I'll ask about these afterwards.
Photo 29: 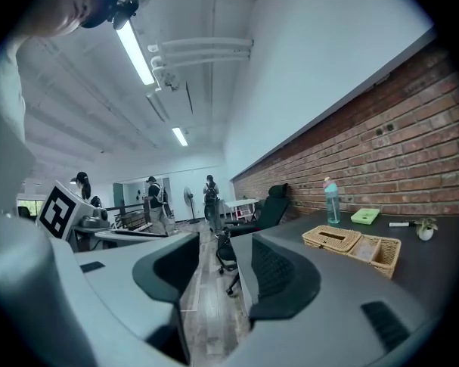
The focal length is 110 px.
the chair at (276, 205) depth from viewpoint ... 4.1 ft
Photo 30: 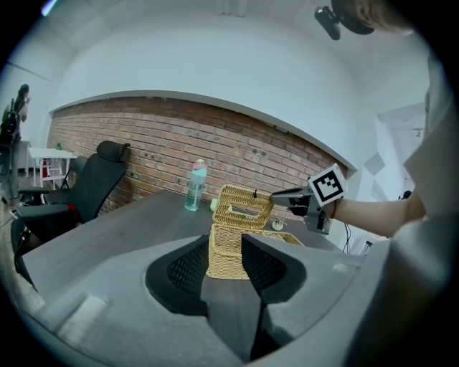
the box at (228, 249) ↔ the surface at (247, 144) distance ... 2.2 ft
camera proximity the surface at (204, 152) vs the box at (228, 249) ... the box at (228, 249)
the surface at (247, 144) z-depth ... 2.5 ft
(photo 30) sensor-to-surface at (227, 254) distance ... 0.7 ft
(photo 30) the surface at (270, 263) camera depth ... 0.2 ft
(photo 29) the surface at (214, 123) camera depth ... 11.1 ft
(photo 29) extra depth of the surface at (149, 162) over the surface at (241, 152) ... 5.9 ft
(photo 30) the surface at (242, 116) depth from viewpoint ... 2.4 ft
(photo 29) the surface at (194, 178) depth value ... 15.3 ft
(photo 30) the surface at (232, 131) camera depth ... 2.4 ft
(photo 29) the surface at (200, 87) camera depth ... 6.3 ft
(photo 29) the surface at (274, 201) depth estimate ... 4.3 ft
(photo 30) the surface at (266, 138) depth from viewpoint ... 2.5 ft
